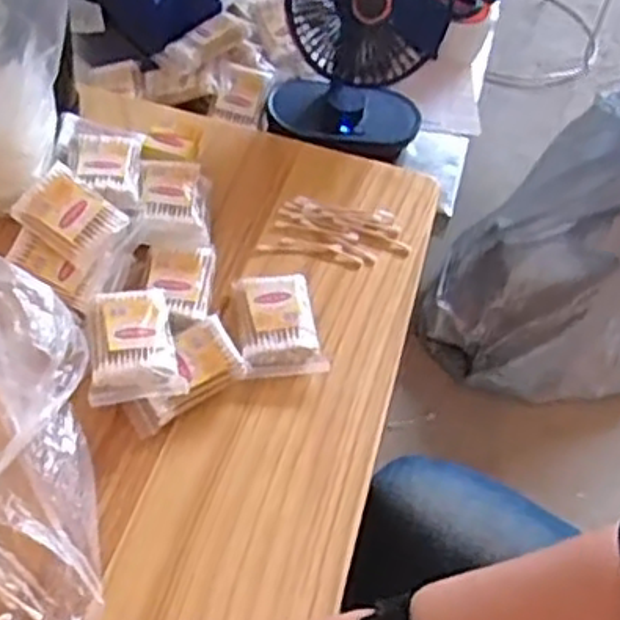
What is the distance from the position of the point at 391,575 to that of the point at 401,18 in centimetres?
60.9

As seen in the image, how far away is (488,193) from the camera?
1563 mm

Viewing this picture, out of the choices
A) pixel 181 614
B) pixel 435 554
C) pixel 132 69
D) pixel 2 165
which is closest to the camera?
pixel 181 614

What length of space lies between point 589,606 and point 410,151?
63.8 centimetres

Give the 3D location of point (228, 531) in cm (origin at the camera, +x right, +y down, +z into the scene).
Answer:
(-5.4, 14.6, 57.6)

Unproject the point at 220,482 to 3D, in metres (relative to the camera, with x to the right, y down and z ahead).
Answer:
(-0.061, 0.118, 0.596)

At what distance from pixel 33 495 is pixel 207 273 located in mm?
224

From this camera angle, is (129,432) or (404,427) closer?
(129,432)

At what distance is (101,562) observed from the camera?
540 millimetres

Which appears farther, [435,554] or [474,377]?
[474,377]

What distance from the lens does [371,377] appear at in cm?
66.4

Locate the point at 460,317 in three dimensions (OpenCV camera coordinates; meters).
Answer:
(0.215, 0.013, 1.293)

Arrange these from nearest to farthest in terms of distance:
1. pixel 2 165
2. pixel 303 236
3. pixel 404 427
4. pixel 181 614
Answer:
1. pixel 181 614
2. pixel 2 165
3. pixel 303 236
4. pixel 404 427

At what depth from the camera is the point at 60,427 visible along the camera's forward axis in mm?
570

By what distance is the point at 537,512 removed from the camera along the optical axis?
0.616 meters

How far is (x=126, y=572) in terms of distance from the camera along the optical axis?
538mm

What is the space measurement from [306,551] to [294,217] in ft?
0.971

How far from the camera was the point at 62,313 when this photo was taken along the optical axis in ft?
1.899

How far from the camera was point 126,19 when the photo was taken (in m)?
0.959

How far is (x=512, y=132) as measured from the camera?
66.00 inches

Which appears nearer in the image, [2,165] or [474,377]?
[2,165]

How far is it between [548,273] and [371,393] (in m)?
0.650

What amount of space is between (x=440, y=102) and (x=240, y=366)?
45.6 centimetres
